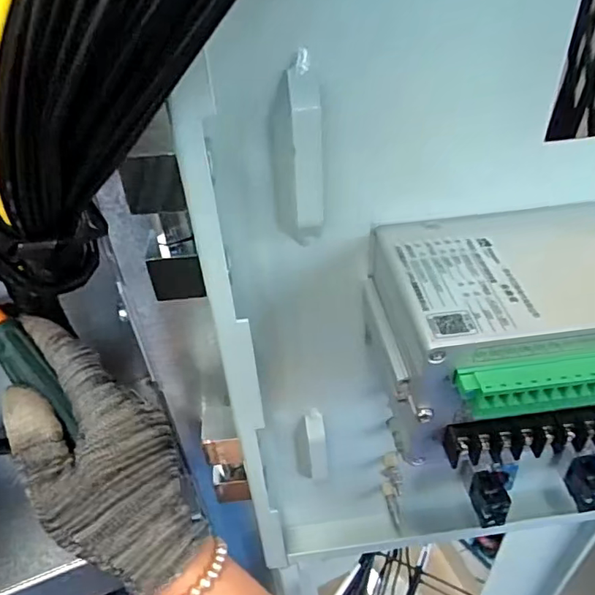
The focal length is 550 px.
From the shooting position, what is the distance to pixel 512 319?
0.189 metres

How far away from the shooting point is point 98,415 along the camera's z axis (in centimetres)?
26.4

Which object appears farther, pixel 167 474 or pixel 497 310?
pixel 167 474

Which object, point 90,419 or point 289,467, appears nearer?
point 90,419

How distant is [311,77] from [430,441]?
0.139 m

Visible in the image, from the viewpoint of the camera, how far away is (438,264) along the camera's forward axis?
218 mm

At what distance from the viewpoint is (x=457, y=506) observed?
1.201ft

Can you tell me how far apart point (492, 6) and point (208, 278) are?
0.135 meters

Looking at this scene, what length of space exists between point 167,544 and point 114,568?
2.8 centimetres

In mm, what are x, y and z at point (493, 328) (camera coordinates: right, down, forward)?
(66, 13, 185)

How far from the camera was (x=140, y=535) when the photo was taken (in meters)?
0.258

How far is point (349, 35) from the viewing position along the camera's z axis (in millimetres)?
201

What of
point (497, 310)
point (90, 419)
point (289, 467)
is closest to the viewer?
point (497, 310)

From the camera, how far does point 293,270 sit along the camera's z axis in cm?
24.8

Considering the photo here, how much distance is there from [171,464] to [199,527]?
3.8 cm

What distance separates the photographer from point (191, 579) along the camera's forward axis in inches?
10.25

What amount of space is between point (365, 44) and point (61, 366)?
20.1 centimetres

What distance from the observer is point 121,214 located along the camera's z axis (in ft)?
0.768

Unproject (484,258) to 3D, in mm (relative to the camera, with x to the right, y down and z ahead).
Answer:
(73, -12, 219)

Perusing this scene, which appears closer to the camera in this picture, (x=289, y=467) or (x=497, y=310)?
(x=497, y=310)

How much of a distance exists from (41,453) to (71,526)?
38 mm

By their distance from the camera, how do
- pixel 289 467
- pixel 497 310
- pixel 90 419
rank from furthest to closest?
1. pixel 289 467
2. pixel 90 419
3. pixel 497 310

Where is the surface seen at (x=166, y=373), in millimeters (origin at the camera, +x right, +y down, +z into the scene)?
(-71, 44, 292)
